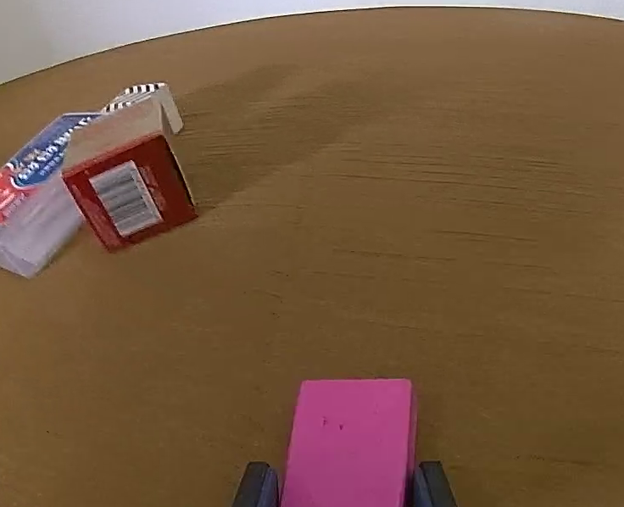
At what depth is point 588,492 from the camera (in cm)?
11.0

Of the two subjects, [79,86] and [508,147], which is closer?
[508,147]

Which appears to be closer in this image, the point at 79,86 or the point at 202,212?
the point at 202,212

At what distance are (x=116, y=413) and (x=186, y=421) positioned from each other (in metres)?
0.028

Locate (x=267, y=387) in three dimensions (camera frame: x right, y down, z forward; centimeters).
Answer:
(-1.4, 4.1, 15.7)

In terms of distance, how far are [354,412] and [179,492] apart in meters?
0.062

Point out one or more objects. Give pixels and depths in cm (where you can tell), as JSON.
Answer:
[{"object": "brown table", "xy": [603, 277], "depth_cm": 15.8}, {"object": "red carton", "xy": [132, 191], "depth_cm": 21.2}, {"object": "pink block", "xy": [346, 498], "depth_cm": 10.0}, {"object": "clear plastic pack", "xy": [30, 201]}]

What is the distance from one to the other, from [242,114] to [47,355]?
0.556 feet

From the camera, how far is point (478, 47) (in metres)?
0.302

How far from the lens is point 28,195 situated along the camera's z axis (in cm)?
23.0

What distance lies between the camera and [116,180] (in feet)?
0.678

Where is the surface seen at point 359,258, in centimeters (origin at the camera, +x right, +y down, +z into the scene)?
(1.7, 0.2, 18.7)

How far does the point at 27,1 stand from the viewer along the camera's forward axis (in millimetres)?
445

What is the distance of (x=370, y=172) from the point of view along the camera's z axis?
223 millimetres

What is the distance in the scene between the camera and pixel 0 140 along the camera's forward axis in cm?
39.6

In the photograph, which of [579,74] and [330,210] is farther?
[579,74]

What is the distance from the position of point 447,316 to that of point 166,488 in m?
0.102

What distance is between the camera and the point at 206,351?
172 mm
